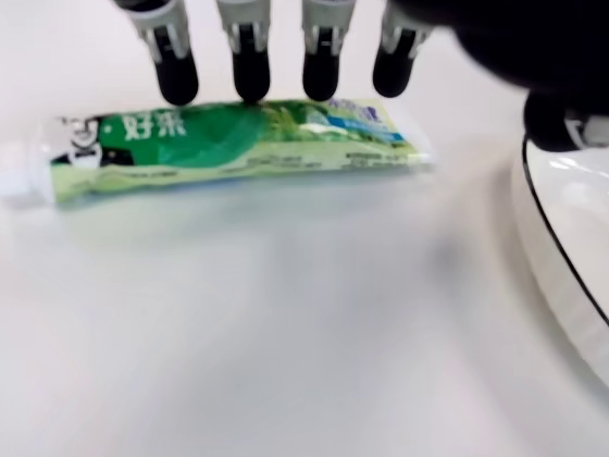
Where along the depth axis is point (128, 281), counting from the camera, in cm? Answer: 14.0
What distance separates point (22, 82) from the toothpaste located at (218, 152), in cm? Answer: 13.7
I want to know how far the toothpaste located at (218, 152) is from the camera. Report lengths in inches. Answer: 6.2
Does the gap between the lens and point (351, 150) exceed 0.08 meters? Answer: Yes.
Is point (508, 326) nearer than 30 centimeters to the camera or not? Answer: Yes.
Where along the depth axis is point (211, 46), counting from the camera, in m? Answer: 0.253
